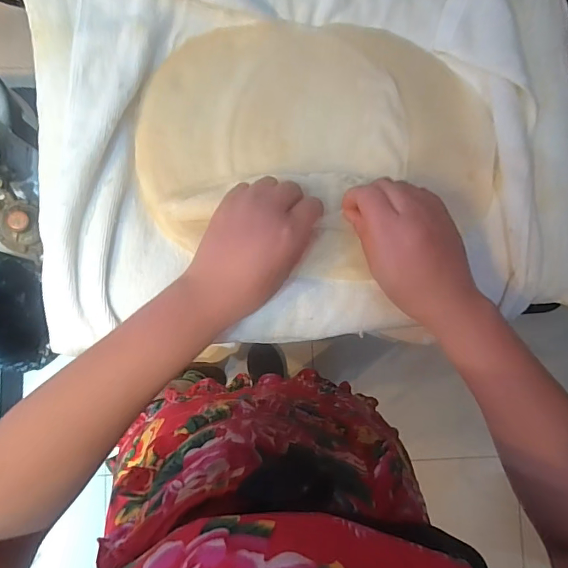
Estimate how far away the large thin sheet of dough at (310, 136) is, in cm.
39.8
